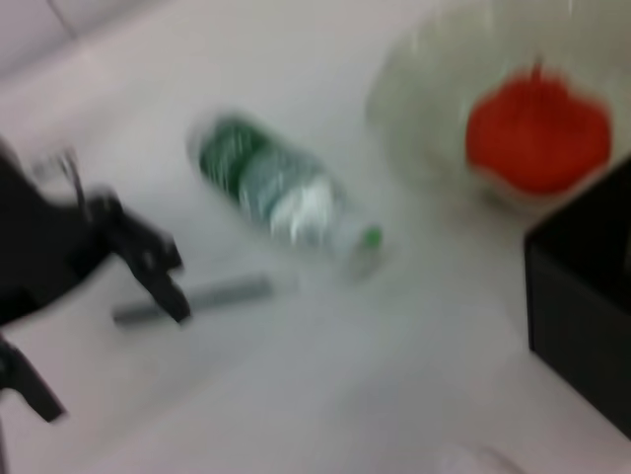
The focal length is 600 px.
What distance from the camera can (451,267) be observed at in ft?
1.22

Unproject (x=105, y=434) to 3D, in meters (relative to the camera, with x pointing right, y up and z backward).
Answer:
(-0.132, -0.120, -0.367)

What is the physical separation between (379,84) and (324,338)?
0.18 m

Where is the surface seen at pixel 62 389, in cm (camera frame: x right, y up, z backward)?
(-17.1, -9.9, -39.8)

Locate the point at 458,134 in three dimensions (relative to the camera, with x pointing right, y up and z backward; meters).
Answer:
(0.099, 0.075, -0.432)

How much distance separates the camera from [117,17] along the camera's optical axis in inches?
29.17

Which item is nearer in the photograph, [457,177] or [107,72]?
[457,177]

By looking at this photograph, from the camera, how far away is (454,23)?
456 mm

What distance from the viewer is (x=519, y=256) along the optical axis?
0.36 m

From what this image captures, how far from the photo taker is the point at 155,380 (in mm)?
382

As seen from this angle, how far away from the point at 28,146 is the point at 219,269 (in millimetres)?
306

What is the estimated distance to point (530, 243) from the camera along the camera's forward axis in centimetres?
24.4

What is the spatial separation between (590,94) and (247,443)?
0.33 metres

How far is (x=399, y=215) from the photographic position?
41.1 centimetres

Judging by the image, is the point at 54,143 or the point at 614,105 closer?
the point at 614,105

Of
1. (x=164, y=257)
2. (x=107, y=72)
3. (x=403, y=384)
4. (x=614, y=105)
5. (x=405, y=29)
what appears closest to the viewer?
(x=164, y=257)

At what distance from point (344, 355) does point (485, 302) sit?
8.9cm

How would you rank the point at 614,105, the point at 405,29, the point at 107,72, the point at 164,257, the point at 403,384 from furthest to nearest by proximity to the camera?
the point at 107,72 → the point at 405,29 → the point at 614,105 → the point at 403,384 → the point at 164,257

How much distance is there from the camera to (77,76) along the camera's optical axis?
666 mm

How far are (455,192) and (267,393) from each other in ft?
0.60

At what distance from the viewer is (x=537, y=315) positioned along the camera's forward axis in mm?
283

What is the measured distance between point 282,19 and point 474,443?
0.47 metres

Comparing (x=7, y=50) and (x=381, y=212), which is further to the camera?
(x=7, y=50)
